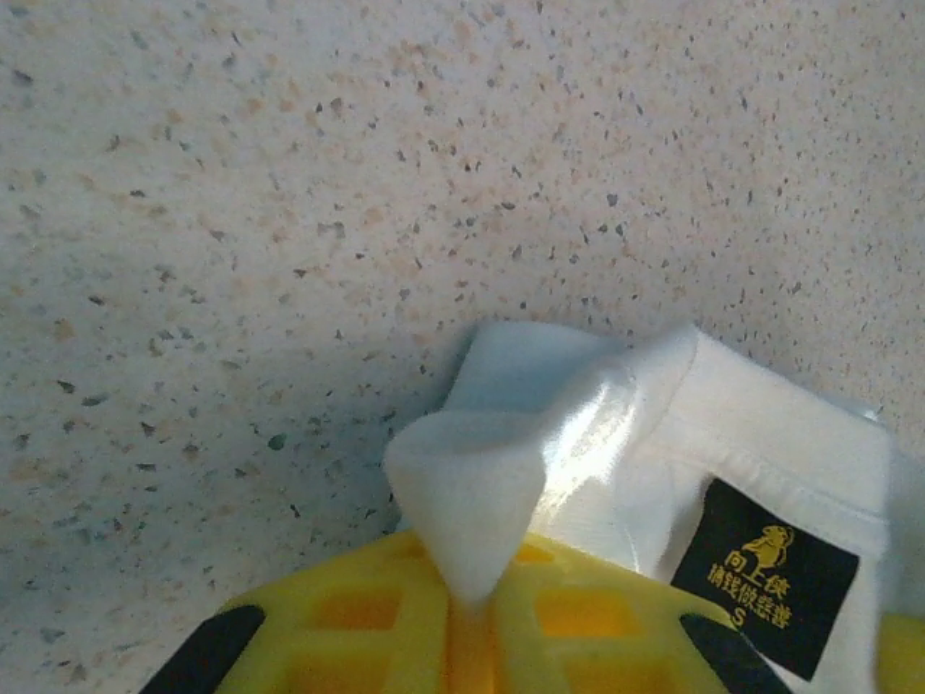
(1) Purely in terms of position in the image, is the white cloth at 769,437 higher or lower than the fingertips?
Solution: The white cloth at 769,437 is higher in the image.
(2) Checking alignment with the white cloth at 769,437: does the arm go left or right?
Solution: Right, judging by the image.
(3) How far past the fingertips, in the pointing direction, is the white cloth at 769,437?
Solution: 58 millimeters forward.
